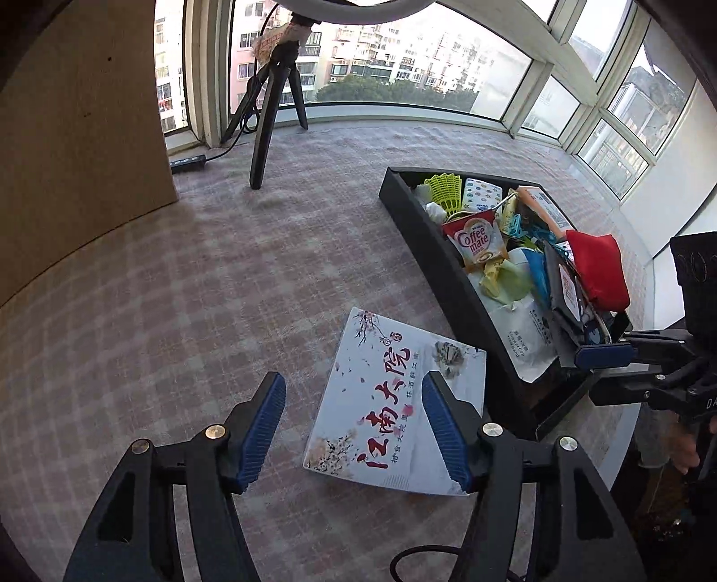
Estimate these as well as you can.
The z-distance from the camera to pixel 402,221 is 294 mm.
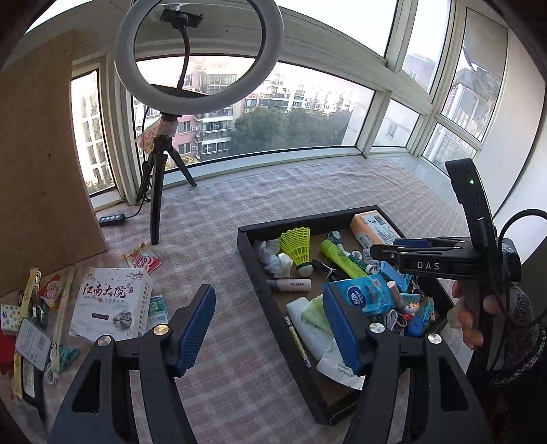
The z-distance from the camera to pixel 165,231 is 362 mm.
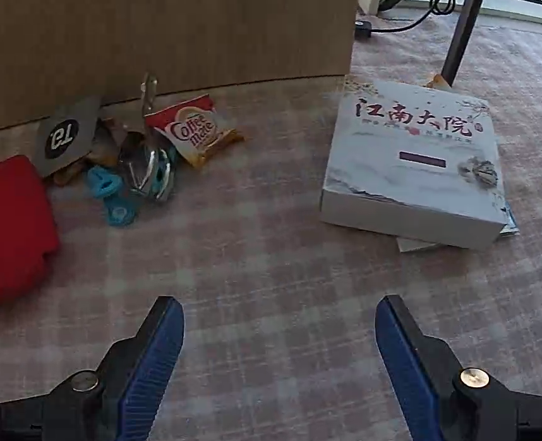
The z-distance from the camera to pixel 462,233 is 224 mm.
